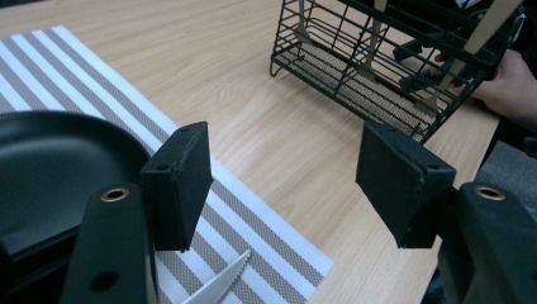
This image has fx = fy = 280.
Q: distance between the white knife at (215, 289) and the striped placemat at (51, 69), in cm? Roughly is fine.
About 32 cm
